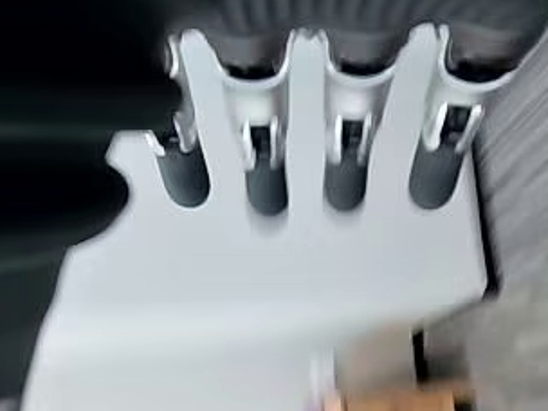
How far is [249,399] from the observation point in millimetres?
1509

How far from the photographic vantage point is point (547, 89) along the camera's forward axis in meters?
1.131

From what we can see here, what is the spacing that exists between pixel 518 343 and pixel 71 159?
4.148 ft

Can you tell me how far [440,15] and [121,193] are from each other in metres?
0.052

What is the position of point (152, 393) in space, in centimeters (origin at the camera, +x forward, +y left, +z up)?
(148.6, 33.1, -50.9)

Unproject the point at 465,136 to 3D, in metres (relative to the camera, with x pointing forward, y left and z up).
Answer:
(0.142, -0.046, 0.016)

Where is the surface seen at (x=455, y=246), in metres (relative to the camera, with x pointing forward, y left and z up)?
(1.288, -0.411, -0.093)

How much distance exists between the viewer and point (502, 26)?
9.1cm

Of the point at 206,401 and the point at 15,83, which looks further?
the point at 206,401

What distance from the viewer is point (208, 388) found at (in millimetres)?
1507

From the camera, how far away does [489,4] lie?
0.086 metres

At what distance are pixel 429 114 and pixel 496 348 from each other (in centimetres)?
125.4

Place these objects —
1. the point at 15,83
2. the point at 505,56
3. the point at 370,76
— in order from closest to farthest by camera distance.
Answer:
1. the point at 15,83
2. the point at 505,56
3. the point at 370,76

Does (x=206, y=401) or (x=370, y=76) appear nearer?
(x=370, y=76)

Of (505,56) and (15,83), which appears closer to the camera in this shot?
(15,83)

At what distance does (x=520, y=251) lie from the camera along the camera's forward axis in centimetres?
118.3

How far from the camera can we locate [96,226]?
0.255 ft

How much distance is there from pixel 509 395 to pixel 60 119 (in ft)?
4.339

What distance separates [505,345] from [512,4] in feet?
4.179

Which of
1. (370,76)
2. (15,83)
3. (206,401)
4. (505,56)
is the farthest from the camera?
(206,401)

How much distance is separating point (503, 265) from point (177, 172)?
1.201 m

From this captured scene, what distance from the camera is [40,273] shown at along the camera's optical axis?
7.8 centimetres

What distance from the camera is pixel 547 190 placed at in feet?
3.657
